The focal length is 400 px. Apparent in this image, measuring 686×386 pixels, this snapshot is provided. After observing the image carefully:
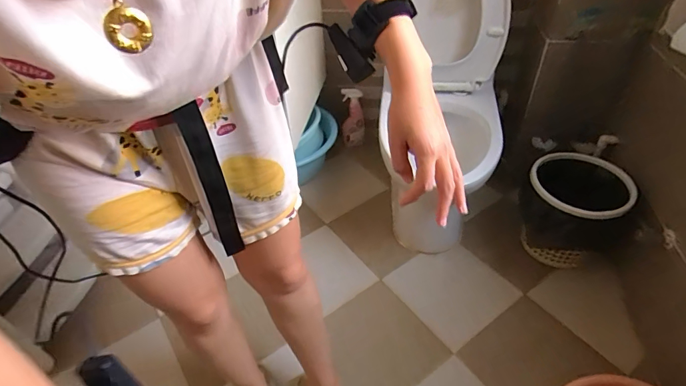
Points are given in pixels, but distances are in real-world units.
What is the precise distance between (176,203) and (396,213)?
0.927 meters

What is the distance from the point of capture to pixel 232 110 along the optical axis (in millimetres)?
538

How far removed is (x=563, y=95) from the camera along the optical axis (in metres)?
1.280

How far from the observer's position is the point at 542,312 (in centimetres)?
108.1

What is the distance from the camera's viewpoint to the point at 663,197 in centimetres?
105.0

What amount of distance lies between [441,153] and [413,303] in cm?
96.6

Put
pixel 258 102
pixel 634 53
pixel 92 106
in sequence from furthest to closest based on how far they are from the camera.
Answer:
pixel 634 53 → pixel 258 102 → pixel 92 106

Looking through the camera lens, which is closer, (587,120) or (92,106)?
(92,106)

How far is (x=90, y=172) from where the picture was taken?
18.51 inches

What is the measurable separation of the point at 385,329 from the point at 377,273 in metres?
0.246

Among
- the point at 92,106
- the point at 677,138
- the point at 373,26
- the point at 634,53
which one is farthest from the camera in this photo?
the point at 634,53

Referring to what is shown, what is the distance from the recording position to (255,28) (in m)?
0.373

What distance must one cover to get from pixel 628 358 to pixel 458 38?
97.0cm

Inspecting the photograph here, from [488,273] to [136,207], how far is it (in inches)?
40.37

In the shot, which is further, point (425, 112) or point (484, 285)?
point (484, 285)

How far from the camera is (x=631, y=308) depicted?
40.59 inches

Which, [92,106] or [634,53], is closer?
[92,106]

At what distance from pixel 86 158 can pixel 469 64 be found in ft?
3.516

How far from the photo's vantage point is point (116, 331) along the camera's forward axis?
44.92 inches

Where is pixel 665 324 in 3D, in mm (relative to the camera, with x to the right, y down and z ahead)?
(768, 314, 956)

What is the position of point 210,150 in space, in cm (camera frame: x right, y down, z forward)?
(-16.8, -5.3, 50.6)

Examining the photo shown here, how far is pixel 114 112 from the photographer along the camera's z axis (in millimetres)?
294

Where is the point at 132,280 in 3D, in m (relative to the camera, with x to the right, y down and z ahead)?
(-0.296, 0.123, 0.564)
